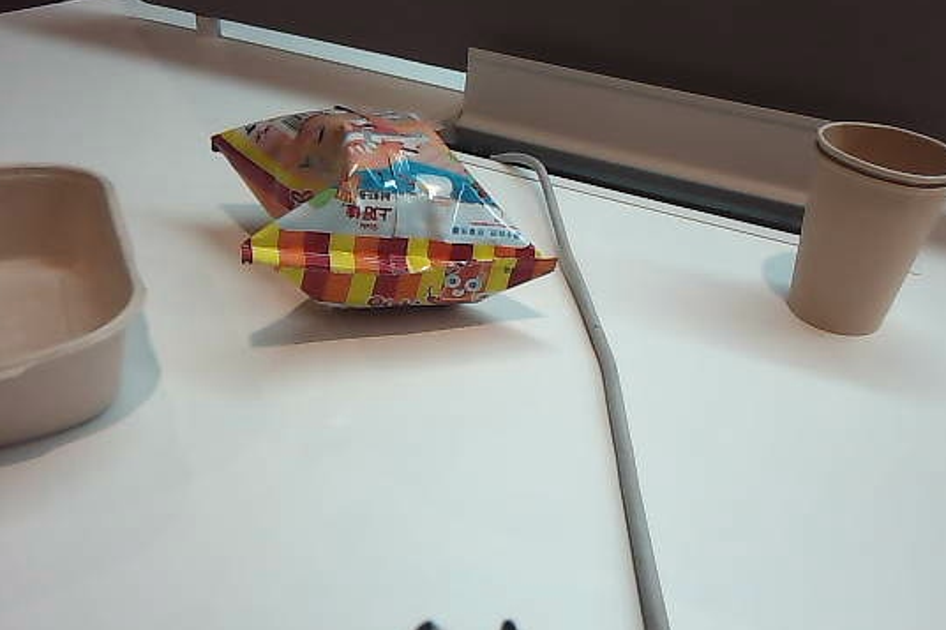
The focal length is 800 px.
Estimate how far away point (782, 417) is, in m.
0.38
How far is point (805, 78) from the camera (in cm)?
62.0
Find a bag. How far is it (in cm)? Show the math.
Location: (385, 216)
Endpoints: (383, 112), (383, 306)
Apparent size = 306 - 112 = 194 px
True size ≈ 9.7 cm
Depth = focal length * true size / apparent size = 800 * 9.7 / 194 = 40.0 cm
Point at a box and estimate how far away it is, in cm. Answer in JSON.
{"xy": [41, 366], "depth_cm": 28.4}
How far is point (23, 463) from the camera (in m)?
0.30
